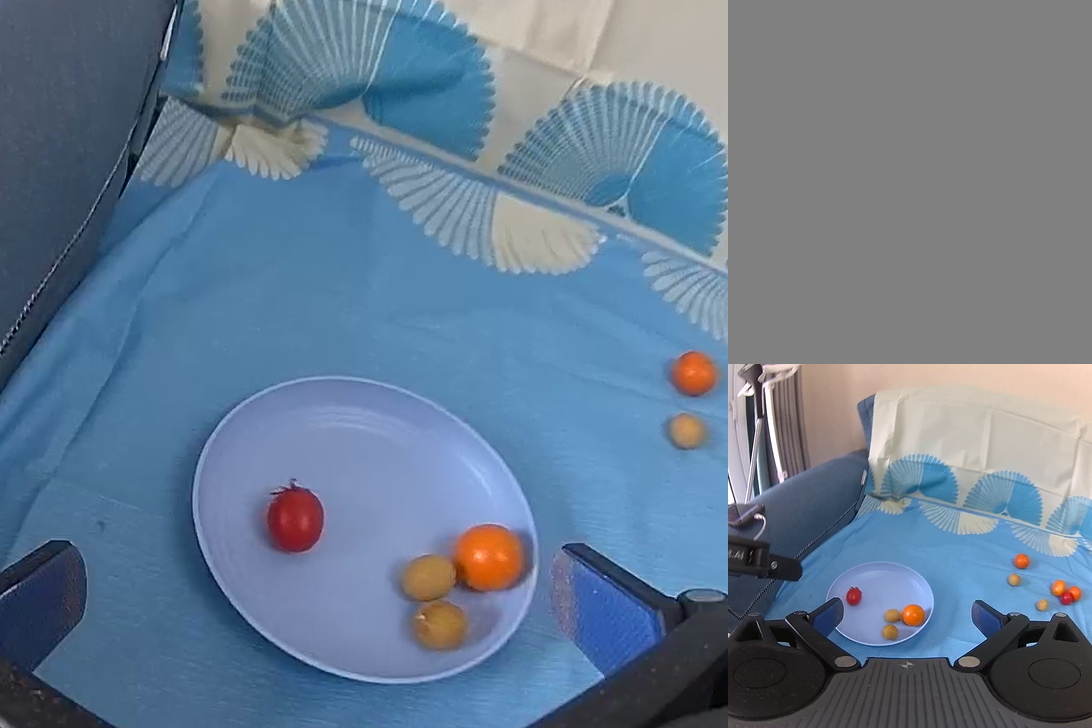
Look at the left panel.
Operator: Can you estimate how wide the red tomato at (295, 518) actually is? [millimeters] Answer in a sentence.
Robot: The width of the red tomato at (295, 518) is 30 millimeters.
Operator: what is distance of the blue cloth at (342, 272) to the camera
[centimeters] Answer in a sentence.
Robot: Looking through the camera, the blue cloth at (342, 272) is about 54.5 centimeters away.
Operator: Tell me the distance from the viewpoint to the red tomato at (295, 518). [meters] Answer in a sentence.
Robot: Along the camera's viewing axis, the red tomato at (295, 518) is 0.358 meters out.
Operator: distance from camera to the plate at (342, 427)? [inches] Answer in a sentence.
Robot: Along the camera's viewing axis, the plate at (342, 427) is 17.0 inches out.
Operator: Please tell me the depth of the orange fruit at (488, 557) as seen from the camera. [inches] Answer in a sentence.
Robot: In this image, the depth of the orange fruit at (488, 557) is roughly 14.3 inches.
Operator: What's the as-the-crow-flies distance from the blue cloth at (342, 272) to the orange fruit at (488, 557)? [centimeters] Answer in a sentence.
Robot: The straight-line distance between the blue cloth at (342, 272) and the orange fruit at (488, 557) is 26.3 centimeters.
